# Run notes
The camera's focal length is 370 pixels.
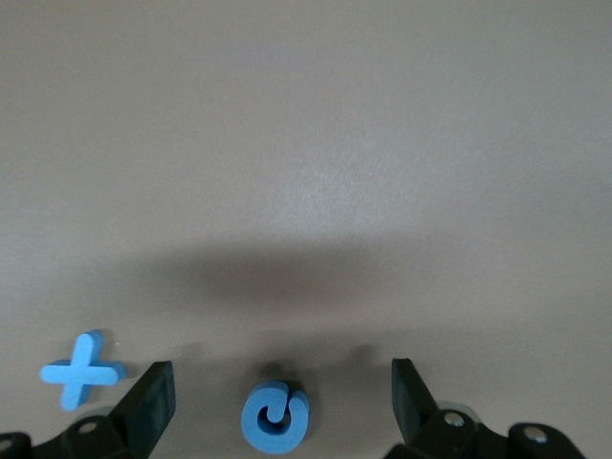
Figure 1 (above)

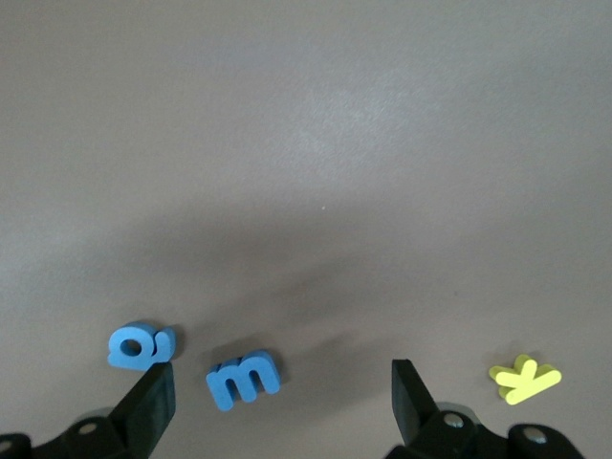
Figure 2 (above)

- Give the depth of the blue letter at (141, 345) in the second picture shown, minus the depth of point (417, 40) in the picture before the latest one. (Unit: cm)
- 2.7 centimeters
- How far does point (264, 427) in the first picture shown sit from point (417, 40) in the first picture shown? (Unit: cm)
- 19.2 centimeters
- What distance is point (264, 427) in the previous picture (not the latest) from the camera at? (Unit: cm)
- 16.3 centimeters
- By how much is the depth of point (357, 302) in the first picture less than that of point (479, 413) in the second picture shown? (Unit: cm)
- 3.5 centimeters
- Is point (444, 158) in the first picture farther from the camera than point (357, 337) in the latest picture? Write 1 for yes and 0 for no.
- 0
